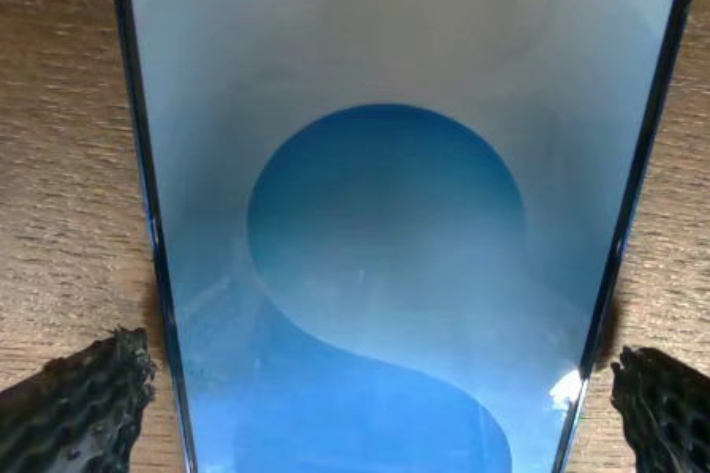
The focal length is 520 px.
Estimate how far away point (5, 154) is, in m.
0.09
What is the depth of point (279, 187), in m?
0.08
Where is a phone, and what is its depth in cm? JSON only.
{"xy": [399, 59], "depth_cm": 7.3}
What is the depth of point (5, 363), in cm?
10.3
